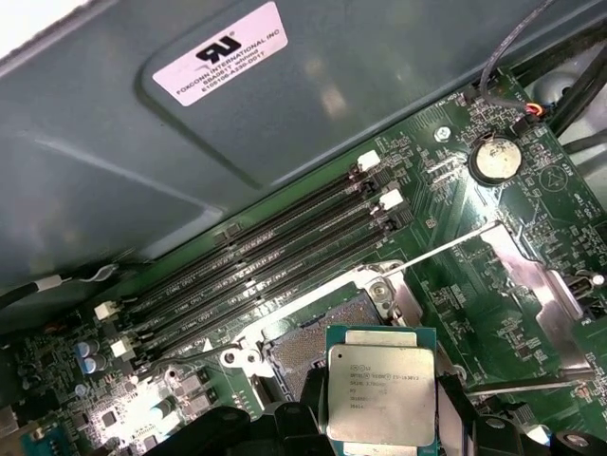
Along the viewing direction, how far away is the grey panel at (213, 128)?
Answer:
About 11.0 centimeters.
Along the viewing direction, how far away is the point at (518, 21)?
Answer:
About 14.9 centimeters.
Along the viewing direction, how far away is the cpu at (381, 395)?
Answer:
About 14.1 centimeters.
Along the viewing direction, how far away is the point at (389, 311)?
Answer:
About 17.5 centimeters.
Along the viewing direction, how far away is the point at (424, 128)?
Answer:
About 18.4 centimeters.
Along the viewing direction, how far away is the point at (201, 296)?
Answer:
About 19.3 centimeters.
